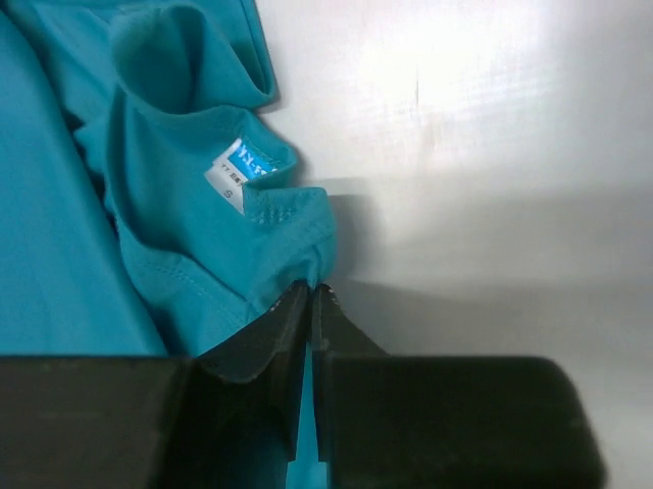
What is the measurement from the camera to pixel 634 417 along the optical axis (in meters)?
0.14

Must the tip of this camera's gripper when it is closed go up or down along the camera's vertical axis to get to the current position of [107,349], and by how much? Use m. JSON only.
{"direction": "down", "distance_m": 0.038}

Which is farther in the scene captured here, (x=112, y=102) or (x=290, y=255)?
(x=112, y=102)

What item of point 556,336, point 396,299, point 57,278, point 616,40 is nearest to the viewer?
point 616,40

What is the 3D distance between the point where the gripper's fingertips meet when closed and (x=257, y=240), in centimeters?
3.3

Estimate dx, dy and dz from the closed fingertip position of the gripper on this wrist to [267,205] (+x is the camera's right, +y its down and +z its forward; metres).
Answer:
(-0.016, -0.034, 0.002)

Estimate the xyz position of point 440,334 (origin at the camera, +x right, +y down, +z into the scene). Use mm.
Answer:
(46, 34, 161)

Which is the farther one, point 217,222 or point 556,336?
point 217,222

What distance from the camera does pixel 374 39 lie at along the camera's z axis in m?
0.15

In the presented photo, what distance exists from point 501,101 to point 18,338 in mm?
293

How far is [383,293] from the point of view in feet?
0.55

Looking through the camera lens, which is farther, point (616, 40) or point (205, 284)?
point (205, 284)

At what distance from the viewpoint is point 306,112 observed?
166 millimetres

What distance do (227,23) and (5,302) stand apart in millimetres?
215

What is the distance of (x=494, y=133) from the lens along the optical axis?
5.50 inches

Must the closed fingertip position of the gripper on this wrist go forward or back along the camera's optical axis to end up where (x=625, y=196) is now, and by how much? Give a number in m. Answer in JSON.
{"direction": "back", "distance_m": 0.022}

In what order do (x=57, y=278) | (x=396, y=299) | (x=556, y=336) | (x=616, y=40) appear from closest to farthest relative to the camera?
(x=616, y=40), (x=556, y=336), (x=396, y=299), (x=57, y=278)

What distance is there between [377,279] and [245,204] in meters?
0.06

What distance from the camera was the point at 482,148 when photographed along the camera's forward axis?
5.59 inches

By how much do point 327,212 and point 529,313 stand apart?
83 millimetres

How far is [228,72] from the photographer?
0.15 meters

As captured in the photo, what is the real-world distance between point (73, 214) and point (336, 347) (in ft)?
0.61

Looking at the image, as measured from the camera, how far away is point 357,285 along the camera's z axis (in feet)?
0.56

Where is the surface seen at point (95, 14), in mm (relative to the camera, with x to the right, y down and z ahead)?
(-113, -115, 193)

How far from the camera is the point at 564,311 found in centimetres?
14.1

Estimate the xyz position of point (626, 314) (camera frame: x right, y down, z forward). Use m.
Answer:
(0.102, 0.022, 0.134)

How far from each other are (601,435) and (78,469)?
0.568 feet
